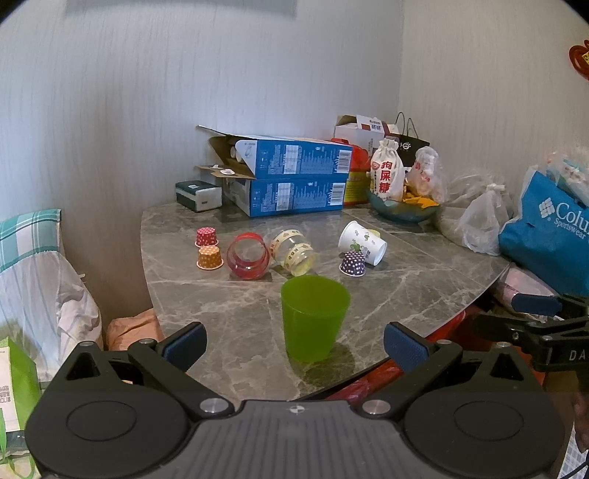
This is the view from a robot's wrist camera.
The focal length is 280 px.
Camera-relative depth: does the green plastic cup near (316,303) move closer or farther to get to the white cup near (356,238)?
farther

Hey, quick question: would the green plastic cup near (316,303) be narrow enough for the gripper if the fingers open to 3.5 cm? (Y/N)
N

